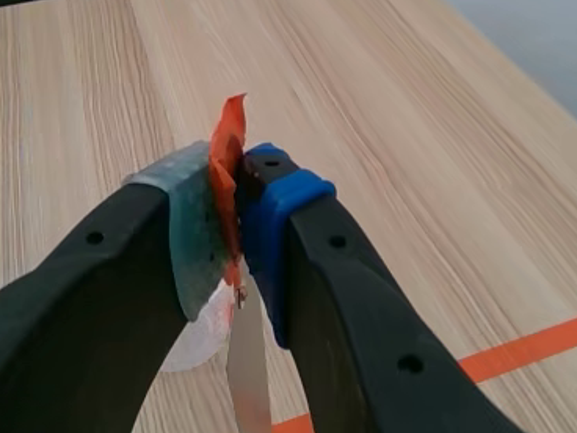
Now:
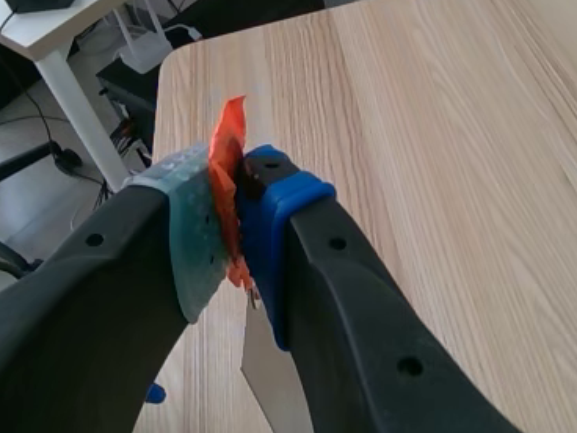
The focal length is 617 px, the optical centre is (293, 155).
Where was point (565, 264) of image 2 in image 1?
[290, 144]
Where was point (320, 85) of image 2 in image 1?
[115, 39]
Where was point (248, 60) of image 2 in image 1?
[53, 21]
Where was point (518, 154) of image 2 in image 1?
[263, 81]
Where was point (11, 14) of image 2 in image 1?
out of view
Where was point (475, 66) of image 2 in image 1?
[237, 27]
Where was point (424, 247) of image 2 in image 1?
[193, 140]
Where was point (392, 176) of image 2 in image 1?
[171, 98]
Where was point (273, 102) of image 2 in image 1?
[75, 51]
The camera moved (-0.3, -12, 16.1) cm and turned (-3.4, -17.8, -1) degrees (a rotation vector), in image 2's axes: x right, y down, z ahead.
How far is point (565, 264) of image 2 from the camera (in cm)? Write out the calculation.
In image 1: (290, 144)
Lens distortion: small
Without the rotation = (290, 144) rotated by (3.4, 17.8, 1) degrees = (489, 107)
Disparity in y = 107 − 264 = -157 px
Pixels from centre = 107 − 155 = -48 px
Depth = (focal length × move down − pixels from centre × move ahead) / disparity = (617 × (-12) − (-48) × 16.1) / (-157) = (-7404 − (-772.8)) / (-157) = -6631.2 / (-157) = 42.2 cm
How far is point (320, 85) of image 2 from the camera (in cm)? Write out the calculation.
In image 1: (115, 39)
Lens distortion: small
Without the rotation = (115, 39) rotated by (3.4, 17.8, 1) degrees = (313, 4)
Disparity in y = 4 − 85 = -81 px
Pixels from centre = 4 − 155 = -151 px
Depth = (focal length × move down − pixels from centre × move ahead) / disparity = (617 × (-12) − (-151) × 16.1) / (-81) = (-7404 − (-2431.1)) / (-81) = -4972.9 / (-81) = 61.4 cm
